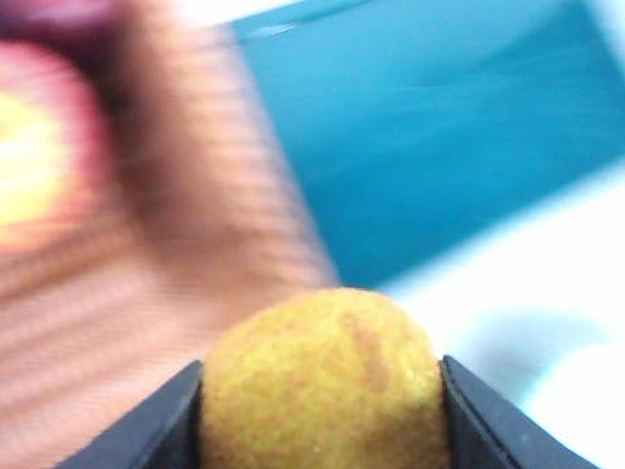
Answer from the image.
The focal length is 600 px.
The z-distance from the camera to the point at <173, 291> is 10.8 in.
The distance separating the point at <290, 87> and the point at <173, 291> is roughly 4.8 in.
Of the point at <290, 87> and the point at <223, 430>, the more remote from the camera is the point at <290, 87>.
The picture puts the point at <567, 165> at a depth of 13.6 in.
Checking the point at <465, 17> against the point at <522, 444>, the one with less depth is the point at <522, 444>.
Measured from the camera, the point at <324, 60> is 12.8 in away.
